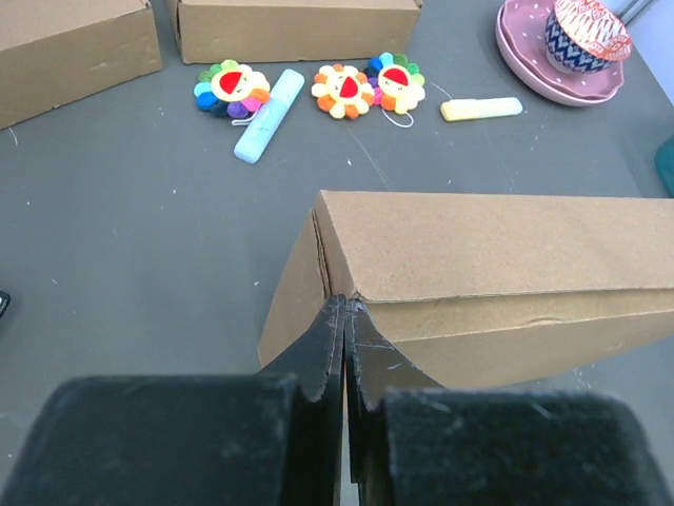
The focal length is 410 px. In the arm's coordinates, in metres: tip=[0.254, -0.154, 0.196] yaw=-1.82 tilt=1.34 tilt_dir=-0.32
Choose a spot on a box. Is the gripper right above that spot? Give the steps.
Box: at (497, 290)
Where the gripper would land: (345, 306)
Offset right in the picture ≈ 0.058 m
Offset up in the picture ≈ 0.008 m
Picture right, in the arm's axes = (cos(yaw), sin(yaw)) = (cos(-1.82), sin(-1.82)) = (-0.247, -0.969)
Picture up, in the arm's axes = (-sin(yaw), cos(yaw)) = (0.969, -0.247)
Move = offset right × picture right + offset up × picture up = 0.058 × (-0.247, -0.969) + 0.008 × (0.969, -0.247) = (-0.007, -0.058) m
Target = tip + move = (0.254, -0.154) + (-0.007, -0.058) = (0.247, -0.212) m
Length of the move = √((-0.007)² + (-0.058)²) = 0.058 m
Lined up (within 0.02 m)? 0.058 ≥ 0.02, so no
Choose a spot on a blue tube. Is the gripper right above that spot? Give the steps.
Blue tube: at (263, 127)
Where the gripper would land: (345, 306)
Offset right in the picture ≈ -0.031 m
Offset up in the picture ≈ 0.227 m
Picture right, in the arm's axes = (cos(yaw), sin(yaw)) = (cos(-1.82), sin(-1.82)) = (-0.247, -0.969)
Picture up, in the arm's axes = (-sin(yaw), cos(yaw)) = (0.969, -0.247)
Move = offset right × picture right + offset up × picture up = -0.031 × (-0.247, -0.969) + 0.227 × (0.969, -0.247) = (0.228, -0.026) m
Target = tip + move = (0.254, -0.154) + (0.228, -0.026) = (0.482, -0.180) m
Length of the move = √(0.228² + (-0.026)²) = 0.229 m
Lined up (within 0.02 m)? 0.229 ≥ 0.02, so no
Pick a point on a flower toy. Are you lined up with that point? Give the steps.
Flower toy: at (342, 90)
Where the gripper would land: (345, 306)
Offset right in the picture ≈ 0.044 m
Offset up in the picture ≈ 0.293 m
Picture right, in the arm's axes = (cos(yaw), sin(yaw)) = (cos(-1.82), sin(-1.82)) = (-0.247, -0.969)
Picture up, in the arm's axes = (-sin(yaw), cos(yaw)) = (0.969, -0.247)
Move = offset right × picture right + offset up × picture up = 0.044 × (-0.247, -0.969) + 0.293 × (0.969, -0.247) = (0.273, -0.115) m
Target = tip + move = (0.254, -0.154) + (0.273, -0.115) = (0.527, -0.269) m
Length of the move = √(0.273² + (-0.115)²) = 0.296 m
Lined up (within 0.02 m)? 0.296 ≥ 0.02, so no
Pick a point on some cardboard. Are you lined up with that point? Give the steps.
Cardboard: at (244, 31)
Where the gripper would land: (345, 306)
Offset right in the picture ≈ -0.061 m
Offset up in the picture ≈ 0.320 m
Picture right, in the arm's axes = (cos(yaw), sin(yaw)) = (cos(-1.82), sin(-1.82)) = (-0.247, -0.969)
Picture up, in the arm's axes = (-sin(yaw), cos(yaw)) = (0.969, -0.247)
Move = offset right × picture right + offset up × picture up = -0.061 × (-0.247, -0.969) + 0.320 × (0.969, -0.247) = (0.325, -0.020) m
Target = tip + move = (0.254, -0.154) + (0.325, -0.020) = (0.579, -0.174) m
Length of the move = √(0.325² + (-0.020)²) = 0.326 m
Lined up (within 0.02 m)? 0.326 ≥ 0.02, so no
